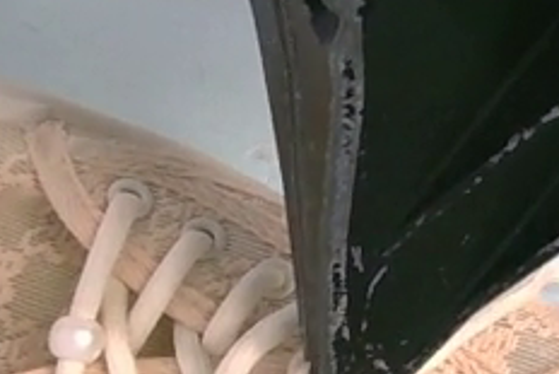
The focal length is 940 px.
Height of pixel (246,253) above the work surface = 2 inches
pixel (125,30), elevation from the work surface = 0 inches
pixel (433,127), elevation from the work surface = 4 inches
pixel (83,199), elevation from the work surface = 2 inches
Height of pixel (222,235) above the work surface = 2 inches
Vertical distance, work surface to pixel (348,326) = 4 inches
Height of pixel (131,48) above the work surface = 0 inches
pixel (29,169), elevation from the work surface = 2 inches
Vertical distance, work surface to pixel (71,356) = 2 inches
